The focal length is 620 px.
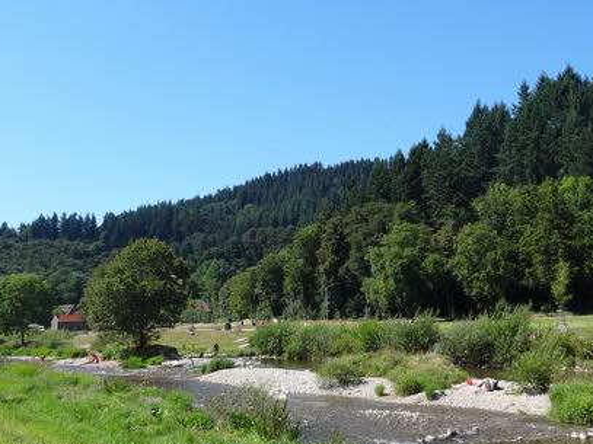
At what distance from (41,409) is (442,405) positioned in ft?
57.0

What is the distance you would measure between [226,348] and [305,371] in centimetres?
2777

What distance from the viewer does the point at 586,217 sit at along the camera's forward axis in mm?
74936

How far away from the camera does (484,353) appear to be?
1513 inches

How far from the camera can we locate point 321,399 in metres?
33.3

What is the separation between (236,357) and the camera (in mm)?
60482

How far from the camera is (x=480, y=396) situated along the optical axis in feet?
96.2

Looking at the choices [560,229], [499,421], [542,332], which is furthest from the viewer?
[560,229]

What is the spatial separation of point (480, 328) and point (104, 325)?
41.6m

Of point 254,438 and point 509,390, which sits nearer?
point 254,438

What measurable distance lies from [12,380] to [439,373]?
76.3 ft

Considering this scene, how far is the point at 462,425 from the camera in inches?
942

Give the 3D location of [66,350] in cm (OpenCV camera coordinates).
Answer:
(-2834, 1590, 7816)

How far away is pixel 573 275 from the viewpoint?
235 feet

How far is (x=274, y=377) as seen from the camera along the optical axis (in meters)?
42.6

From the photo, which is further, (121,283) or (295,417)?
(121,283)

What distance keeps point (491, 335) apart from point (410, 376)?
758 cm

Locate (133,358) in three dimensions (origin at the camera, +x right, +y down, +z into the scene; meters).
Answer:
(-15.24, 12.90, 59.01)

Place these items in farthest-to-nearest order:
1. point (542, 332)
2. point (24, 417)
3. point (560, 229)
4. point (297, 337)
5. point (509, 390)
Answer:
point (560, 229) → point (297, 337) → point (542, 332) → point (509, 390) → point (24, 417)

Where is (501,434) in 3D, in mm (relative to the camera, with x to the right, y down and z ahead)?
(7474, 7738, 22028)

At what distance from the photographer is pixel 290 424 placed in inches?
836

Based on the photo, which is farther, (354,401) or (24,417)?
(354,401)

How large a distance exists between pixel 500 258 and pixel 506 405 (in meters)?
51.8
